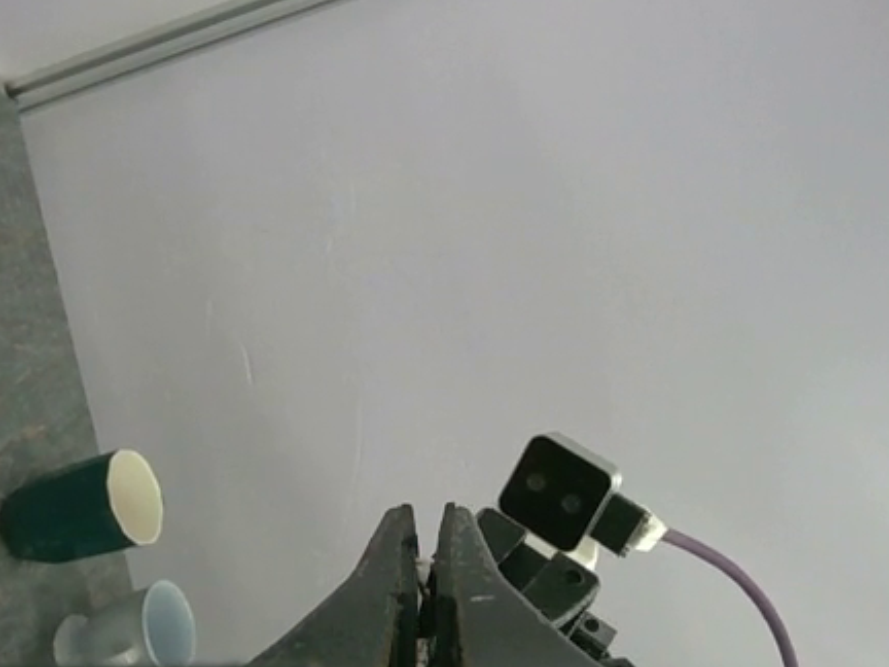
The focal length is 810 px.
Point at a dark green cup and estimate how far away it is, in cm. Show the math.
Location: (99, 505)
Endpoints: (70, 467), (89, 555)
Span in pixels = sqrt((89 - 70)**2 + (555 - 467)**2) = 90 px
Physical span ~ 7.5 cm
Depth = focal length * physical span / span in pixels = 810 * 7.5 / 90 = 67.5 cm
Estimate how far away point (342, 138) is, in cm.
86.7
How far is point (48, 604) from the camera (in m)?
0.70
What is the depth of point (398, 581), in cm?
10.6
